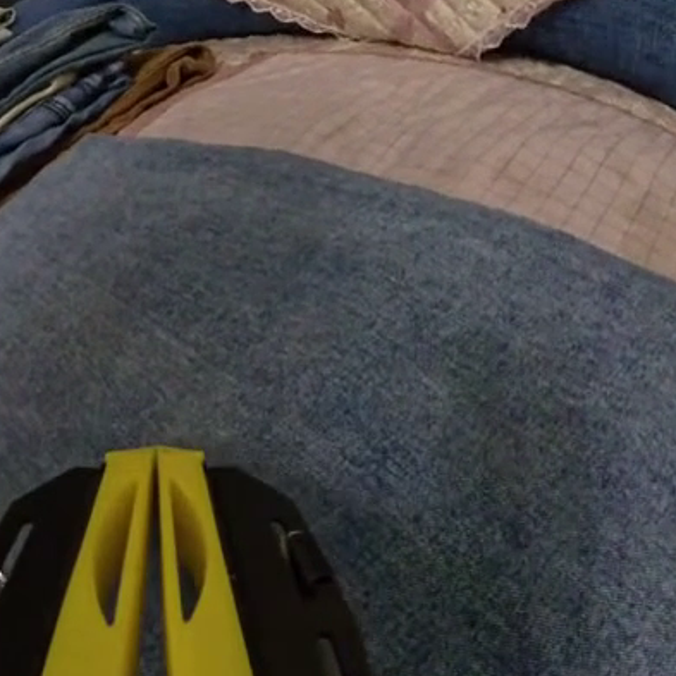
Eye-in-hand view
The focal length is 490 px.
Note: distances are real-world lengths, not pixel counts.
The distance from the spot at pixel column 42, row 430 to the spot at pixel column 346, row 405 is 23 centimetres.
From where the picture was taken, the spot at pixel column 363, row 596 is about 22 centimetres away.
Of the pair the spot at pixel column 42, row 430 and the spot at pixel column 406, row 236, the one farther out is the spot at pixel column 406, row 236.
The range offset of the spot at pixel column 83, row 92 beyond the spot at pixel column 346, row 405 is 44 centimetres.
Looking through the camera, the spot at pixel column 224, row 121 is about 64 centimetres away.
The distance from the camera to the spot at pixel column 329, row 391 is 31 centimetres.
